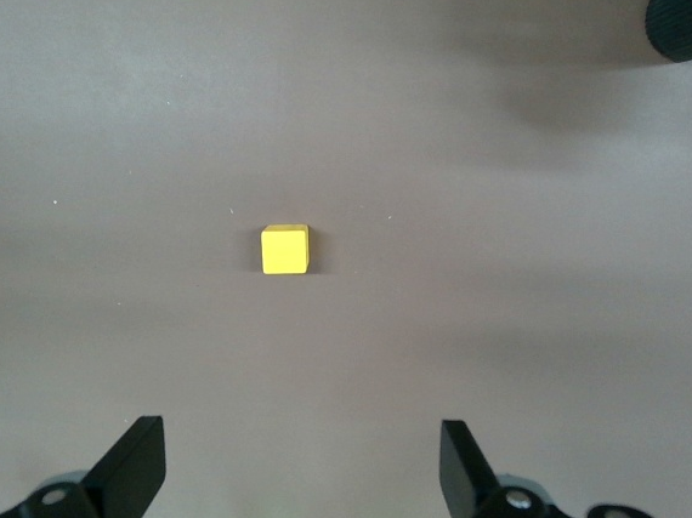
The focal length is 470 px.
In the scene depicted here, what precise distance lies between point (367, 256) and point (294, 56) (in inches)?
9.72

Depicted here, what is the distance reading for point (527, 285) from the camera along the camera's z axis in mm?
585

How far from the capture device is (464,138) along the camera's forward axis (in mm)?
546

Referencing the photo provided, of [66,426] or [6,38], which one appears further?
[66,426]

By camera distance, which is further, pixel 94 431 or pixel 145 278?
pixel 94 431

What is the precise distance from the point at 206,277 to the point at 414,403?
1.044 ft

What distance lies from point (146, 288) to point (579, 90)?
0.571m

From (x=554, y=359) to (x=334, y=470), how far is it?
33.2cm

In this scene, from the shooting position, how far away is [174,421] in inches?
25.23

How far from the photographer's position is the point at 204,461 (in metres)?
0.655

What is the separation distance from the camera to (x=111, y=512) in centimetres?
11.5

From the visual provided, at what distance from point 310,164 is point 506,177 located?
0.232 meters

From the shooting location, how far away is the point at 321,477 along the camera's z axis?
2.152 feet

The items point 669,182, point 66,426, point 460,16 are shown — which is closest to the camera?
point 460,16

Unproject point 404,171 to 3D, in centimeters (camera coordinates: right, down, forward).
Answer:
(6.9, -10.3, 55.6)

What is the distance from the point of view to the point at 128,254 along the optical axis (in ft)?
1.923

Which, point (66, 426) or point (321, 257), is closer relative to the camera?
point (321, 257)

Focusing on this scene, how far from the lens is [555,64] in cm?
52.5

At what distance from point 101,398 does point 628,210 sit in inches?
28.39

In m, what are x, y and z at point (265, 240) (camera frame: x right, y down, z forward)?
(-0.091, -0.020, 0.527)

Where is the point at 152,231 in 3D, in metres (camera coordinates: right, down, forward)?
(-0.241, -0.035, 0.579)

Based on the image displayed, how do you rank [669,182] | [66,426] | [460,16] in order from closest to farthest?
[460,16] → [669,182] → [66,426]

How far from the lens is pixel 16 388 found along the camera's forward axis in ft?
2.081
